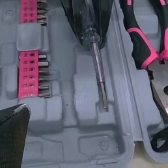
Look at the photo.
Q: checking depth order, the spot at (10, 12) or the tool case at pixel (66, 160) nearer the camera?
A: The tool case at pixel (66, 160).
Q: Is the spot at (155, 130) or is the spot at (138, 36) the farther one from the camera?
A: The spot at (138, 36).
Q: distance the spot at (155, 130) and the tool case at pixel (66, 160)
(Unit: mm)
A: 76 mm.
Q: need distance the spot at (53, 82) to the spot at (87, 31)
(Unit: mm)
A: 54 mm.
